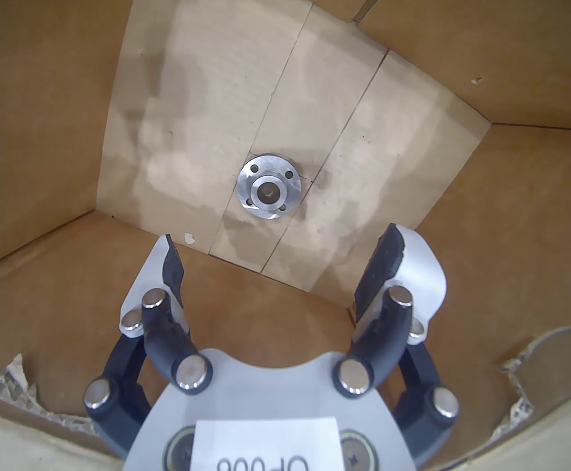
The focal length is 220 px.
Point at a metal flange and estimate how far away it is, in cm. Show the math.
Pixel: (269, 193)
Edges: (268, 154), (268, 218)
Apparent size = 218 - 154 = 64 px
Actual size ≈ 5.6 cm
Distance from the camera = focal length * actual size / apparent size = 220 * 5.6 / 64 = 19.2 cm
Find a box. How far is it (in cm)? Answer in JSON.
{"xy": [67, 111], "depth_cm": 12.5}
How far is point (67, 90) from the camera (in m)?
0.12
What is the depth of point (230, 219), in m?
0.20
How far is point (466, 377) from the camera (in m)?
0.12
